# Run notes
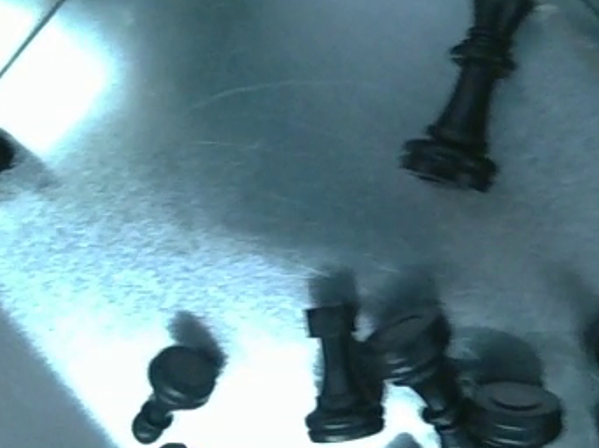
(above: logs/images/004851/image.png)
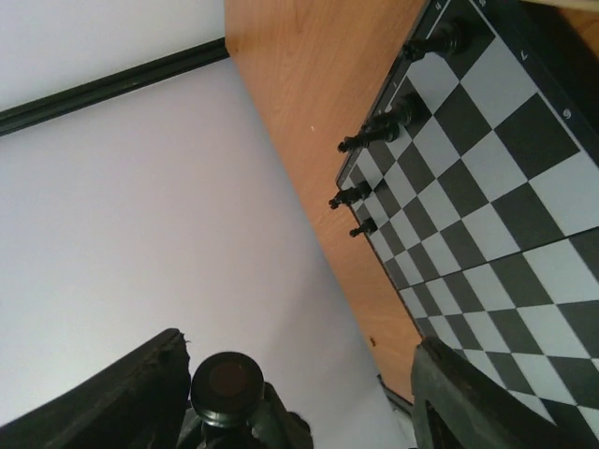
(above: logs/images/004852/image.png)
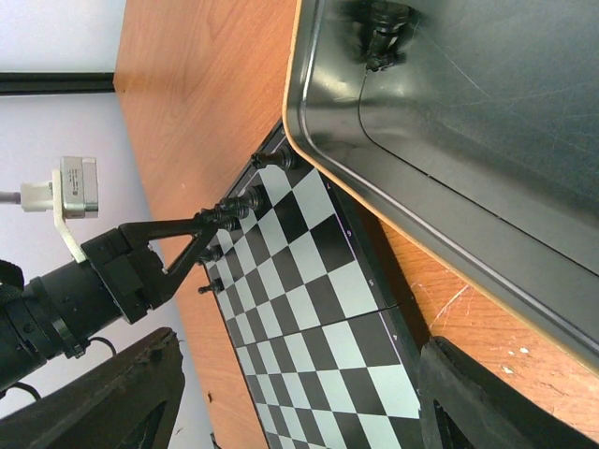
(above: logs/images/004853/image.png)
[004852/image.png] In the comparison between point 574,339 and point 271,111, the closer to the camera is point 574,339.
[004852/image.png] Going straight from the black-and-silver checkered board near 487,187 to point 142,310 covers 62.5 cm.
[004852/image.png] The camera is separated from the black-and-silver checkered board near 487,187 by 20.9 cm.
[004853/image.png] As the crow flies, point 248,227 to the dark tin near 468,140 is 20.6 cm.
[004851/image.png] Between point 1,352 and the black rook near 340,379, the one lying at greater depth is point 1,352.
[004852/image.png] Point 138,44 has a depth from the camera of 65.4 cm.
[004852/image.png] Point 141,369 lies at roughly 6.8 cm from the camera.
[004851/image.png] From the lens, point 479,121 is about 13.0 cm away.
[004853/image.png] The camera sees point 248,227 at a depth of 32.4 cm.
